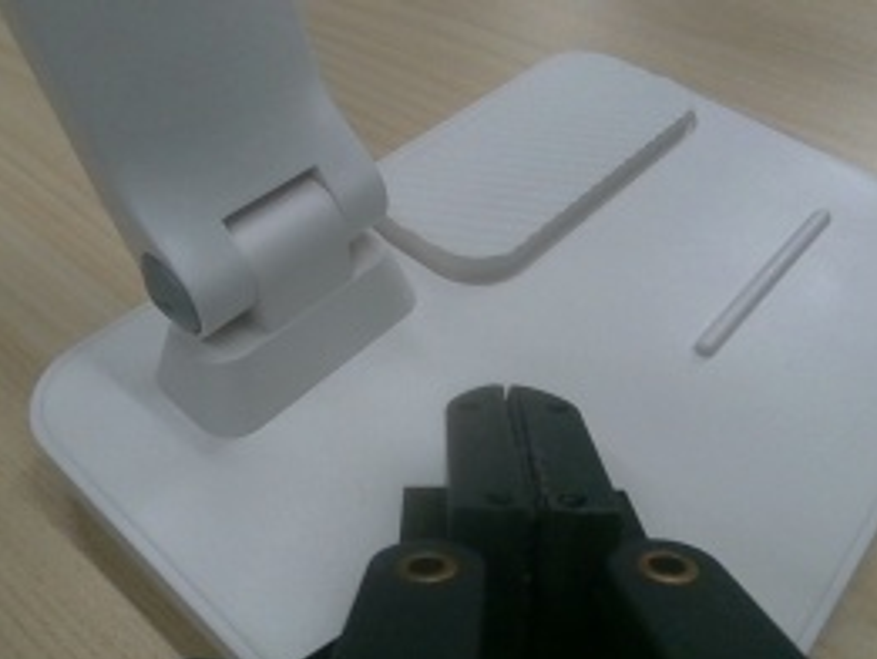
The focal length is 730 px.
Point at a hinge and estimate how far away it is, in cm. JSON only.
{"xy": [257, 260], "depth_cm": 10.8}
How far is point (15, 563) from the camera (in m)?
0.123
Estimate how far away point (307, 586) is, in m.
0.106
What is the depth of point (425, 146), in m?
0.163
